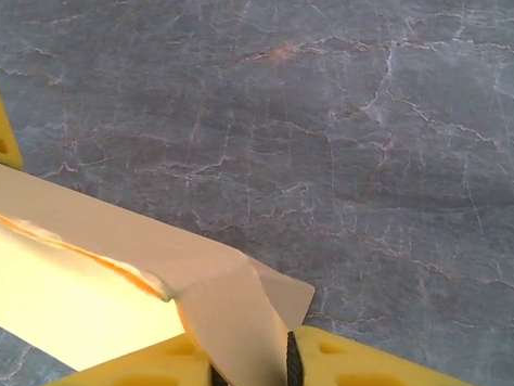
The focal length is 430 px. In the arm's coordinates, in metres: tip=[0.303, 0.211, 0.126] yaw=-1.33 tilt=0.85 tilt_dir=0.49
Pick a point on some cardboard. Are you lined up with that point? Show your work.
Cardboard: pixel (90, 279)
Going straight down, the gripper lands at: (258, 345)
Gap right in the image ≈ -0.044 m
Gap up in the image ≈ 0.016 m
Image right, in the arm's axes = (cos(yaw), sin(yaw)) = (cos(-1.33), sin(-1.33)) = (0.238, -0.971)
Image up, in the arm's axes = (-sin(yaw), cos(yaw)) = (0.971, 0.238)
Move = gap right × image right + gap up × image up = -0.044 × (0.238, -0.971) + 0.016 × (0.971, 0.238) = (0.005, 0.047) m
New position = tip + move = (0.303, 0.211) + (0.005, 0.047) = (0.308, 0.258) m
Length of the move = √(0.005² + 0.047²) = 0.047 m
Lined up (within 0.02 m)? 0.047 ≥ 0.02, so no
